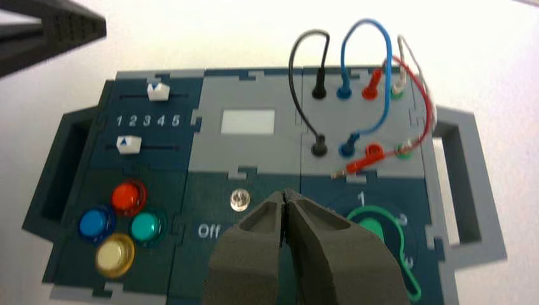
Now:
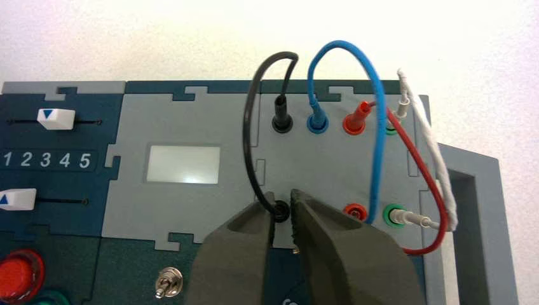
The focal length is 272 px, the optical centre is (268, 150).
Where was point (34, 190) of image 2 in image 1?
[140, 139]
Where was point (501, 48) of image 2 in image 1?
[479, 57]
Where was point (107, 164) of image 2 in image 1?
[192, 122]
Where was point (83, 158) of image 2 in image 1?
[174, 119]
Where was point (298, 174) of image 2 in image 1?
[331, 125]
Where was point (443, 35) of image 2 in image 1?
[434, 48]
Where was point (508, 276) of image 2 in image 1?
[486, 189]
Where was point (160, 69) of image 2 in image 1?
hidden
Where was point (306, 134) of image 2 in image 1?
[336, 100]
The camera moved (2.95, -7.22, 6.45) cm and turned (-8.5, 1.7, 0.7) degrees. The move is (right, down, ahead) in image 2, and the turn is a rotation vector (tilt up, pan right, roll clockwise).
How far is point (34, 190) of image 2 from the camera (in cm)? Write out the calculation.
Same point in image 1: (140, 139)
Lens distortion: small
Corrected for the turn = (140, 139) rotated by (8.5, -1.7, -0.7) degrees = (127, 99)
Shift in x = 127 − 34 = 93 px
Pixels from centre = 127 − 268 = -141 px
Depth = (focal length × move right − pixels from centre × move ahead) / shift = (272 × 2.95 − (-141) × 6.45) / 93 = (802.4 − (-909.45)) / 93 = 1711.85 / 93 = 18.4 cm
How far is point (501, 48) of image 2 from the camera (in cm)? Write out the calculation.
Same point in image 1: (479, 57)
Lens distortion: small
Corrected for the turn = (479, 57) rotated by (8.5, -1.7, -0.7) degrees = (478, 9)
Shift in y = 9 − 48 = -39 px
Pixels from centre = 9 − 150 = -141 px
Depth = (focal length × move down − pixels from centre × move ahead) / shift = (272 × (-7.22) − (-141) × 6.45) / (-39) = (-1963.84 − (-909.45)) / (-39) = -1054.39 / (-39) = 27.0 cm
